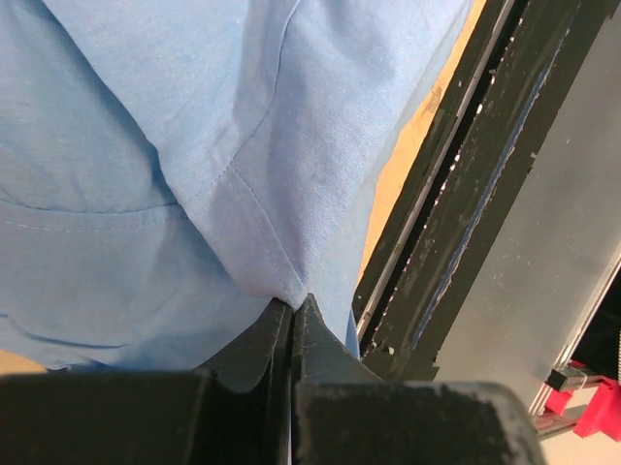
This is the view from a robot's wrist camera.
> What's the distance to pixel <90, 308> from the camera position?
approx. 17.1 centimeters
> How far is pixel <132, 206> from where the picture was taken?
approx. 16.6 centimeters
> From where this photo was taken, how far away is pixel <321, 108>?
approx. 15.6 centimeters
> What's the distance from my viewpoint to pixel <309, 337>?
approx. 9.4 centimeters
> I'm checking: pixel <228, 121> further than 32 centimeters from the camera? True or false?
false
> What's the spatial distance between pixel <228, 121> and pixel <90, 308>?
approx. 10.6 centimeters
